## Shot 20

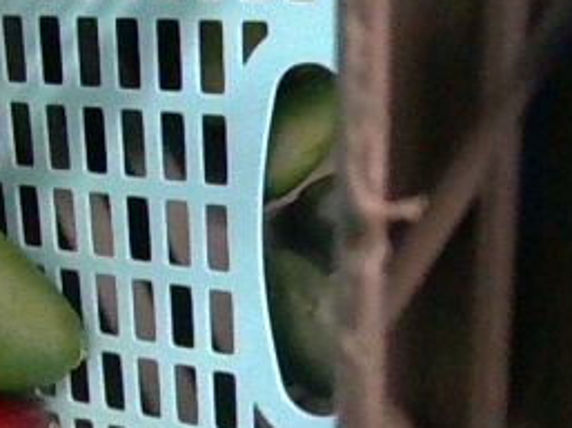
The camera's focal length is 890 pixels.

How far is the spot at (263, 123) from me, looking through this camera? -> The distance from the camera to the spot at (263, 123) is 27.5 centimeters.
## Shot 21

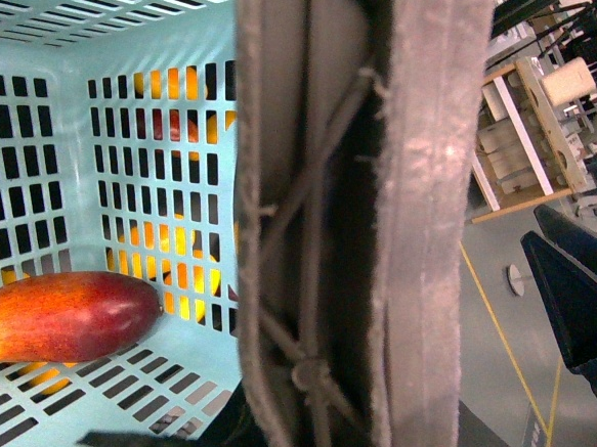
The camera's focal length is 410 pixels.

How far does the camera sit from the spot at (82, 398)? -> From the viewpoint of this photo, the spot at (82, 398) is 24.9 centimeters away.
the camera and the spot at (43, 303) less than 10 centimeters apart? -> No.
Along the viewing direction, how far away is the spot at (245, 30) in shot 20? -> The camera is separated from the spot at (245, 30) in shot 20 by 27.4 centimeters.
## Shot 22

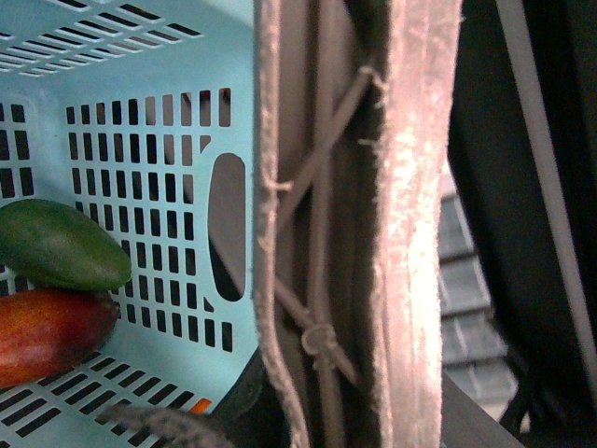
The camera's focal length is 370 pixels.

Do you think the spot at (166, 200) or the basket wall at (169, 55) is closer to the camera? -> Of the basket wall at (169, 55) and the spot at (166, 200), the one nearer the lens is the basket wall at (169, 55).
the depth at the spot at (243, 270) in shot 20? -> The depth of the spot at (243, 270) in shot 20 is 29.0 centimeters.
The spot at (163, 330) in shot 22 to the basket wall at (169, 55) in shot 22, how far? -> Straight-line distance, the spot at (163, 330) in shot 22 to the basket wall at (169, 55) in shot 22: 20.4 centimeters.
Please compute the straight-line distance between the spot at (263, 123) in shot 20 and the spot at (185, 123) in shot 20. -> The distance from the spot at (263, 123) in shot 20 to the spot at (185, 123) in shot 20 is 2.8 centimeters.
